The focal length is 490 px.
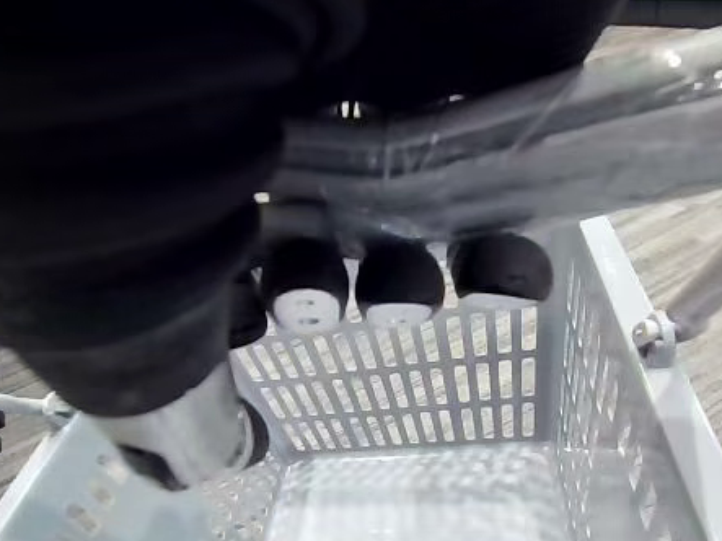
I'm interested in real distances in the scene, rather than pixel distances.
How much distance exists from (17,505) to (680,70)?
257 mm

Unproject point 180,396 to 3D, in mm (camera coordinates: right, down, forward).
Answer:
(-29, 20, 75)

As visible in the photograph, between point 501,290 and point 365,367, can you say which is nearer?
point 501,290

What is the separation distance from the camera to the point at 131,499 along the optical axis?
245mm

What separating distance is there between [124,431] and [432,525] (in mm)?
331

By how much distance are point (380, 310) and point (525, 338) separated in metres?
0.232

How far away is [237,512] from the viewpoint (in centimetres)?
33.8

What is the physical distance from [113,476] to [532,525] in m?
0.276

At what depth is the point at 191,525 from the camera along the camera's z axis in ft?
0.943

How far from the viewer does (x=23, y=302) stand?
5.6cm

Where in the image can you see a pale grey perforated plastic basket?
[611,458]

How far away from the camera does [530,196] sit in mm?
87

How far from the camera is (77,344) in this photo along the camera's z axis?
0.060 meters

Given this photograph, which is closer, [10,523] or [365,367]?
[10,523]

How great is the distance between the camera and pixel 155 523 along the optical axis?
0.258 meters

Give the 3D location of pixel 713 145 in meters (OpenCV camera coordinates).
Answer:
(0.050, -0.017, 0.079)

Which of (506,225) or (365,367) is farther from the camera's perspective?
(365,367)

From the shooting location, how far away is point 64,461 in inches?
8.37
